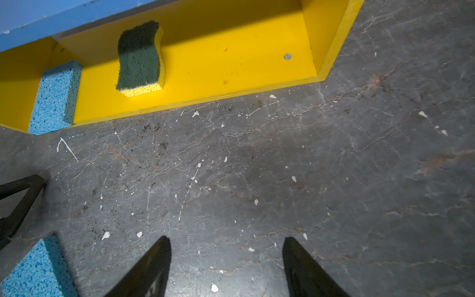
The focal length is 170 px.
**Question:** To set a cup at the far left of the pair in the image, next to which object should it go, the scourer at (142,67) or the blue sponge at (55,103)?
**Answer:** The blue sponge.

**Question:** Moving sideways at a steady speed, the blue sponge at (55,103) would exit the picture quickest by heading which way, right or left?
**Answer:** Left.

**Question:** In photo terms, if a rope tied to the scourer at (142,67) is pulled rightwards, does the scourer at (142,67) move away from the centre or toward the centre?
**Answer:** Toward the centre.

